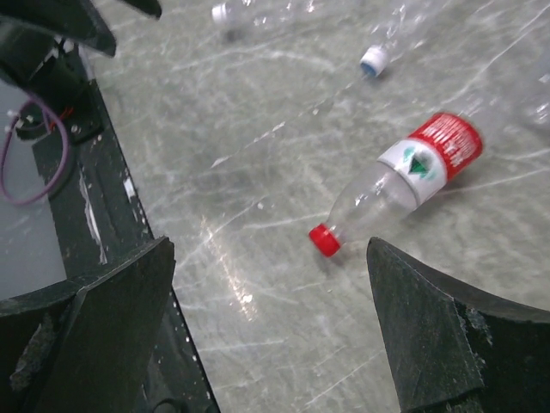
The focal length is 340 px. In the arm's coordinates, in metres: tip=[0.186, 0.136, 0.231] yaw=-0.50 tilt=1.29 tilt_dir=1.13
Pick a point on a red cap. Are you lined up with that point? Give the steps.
Red cap: pixel (323, 238)
Spot straight below the gripper: (319, 306)
Offset right in the image ≈ 0.011 m
Offset up in the image ≈ 0.057 m
Image right, in the arm's axes = (cos(yaw), sin(yaw)) = (cos(-0.50), sin(-0.50)) = (0.878, -0.479)
Image up, in the arm's axes = (-sin(yaw), cos(yaw)) = (0.479, 0.878)
Move = offset right × image right + offset up × image up = 0.011 × (0.878, -0.479) + 0.057 × (0.479, 0.878) = (0.037, 0.045) m
New position = tip + move = (0.186, 0.136) + (0.037, 0.045) = (0.223, 0.181) m
Distance to move = √(0.037² + 0.045²) = 0.058 m
Lined up (within 0.02 m)? 0.058 ≥ 0.02, so no
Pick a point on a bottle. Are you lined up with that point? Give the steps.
Bottle: pixel (417, 167)
Spot straight below the gripper: (319, 306)
Offset right in the image ≈ 0.103 m
Offset up in the image ≈ 0.114 m
Image right, in the arm's axes = (cos(yaw), sin(yaw)) = (cos(-0.50), sin(-0.50)) = (0.878, -0.479)
Image up, in the arm's axes = (-sin(yaw), cos(yaw)) = (0.479, 0.878)
Move = offset right × image right + offset up × image up = 0.103 × (0.878, -0.479) + 0.114 × (0.479, 0.878) = (0.145, 0.051) m
New position = tip + move = (0.186, 0.136) + (0.145, 0.051) = (0.331, 0.187) m
Distance to move = √(0.145² + 0.051²) = 0.154 m
Lined up (within 0.02 m)? 0.154 ≥ 0.02, so no
